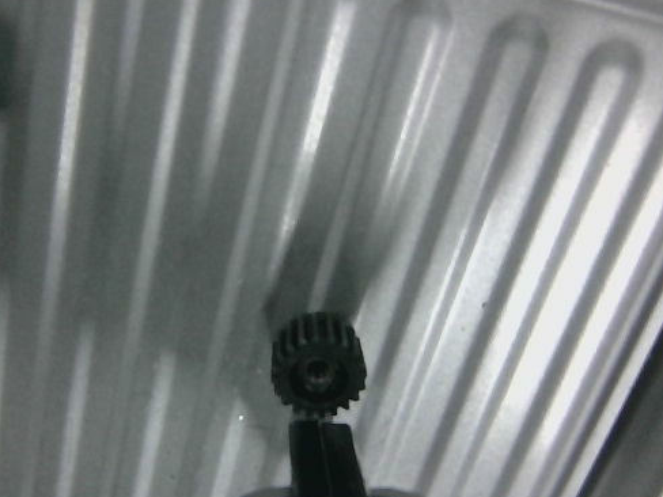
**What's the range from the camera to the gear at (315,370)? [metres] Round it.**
It's 0.15 m away.

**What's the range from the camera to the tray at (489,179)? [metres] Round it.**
It's 0.14 m away.

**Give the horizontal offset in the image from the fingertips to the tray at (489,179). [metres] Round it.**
Estimate: 0.04 m right.

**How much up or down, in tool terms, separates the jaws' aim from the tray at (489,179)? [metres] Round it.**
Just 0.07 m up.

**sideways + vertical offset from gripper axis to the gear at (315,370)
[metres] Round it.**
I'd say 0.00 m left and 0.03 m up.

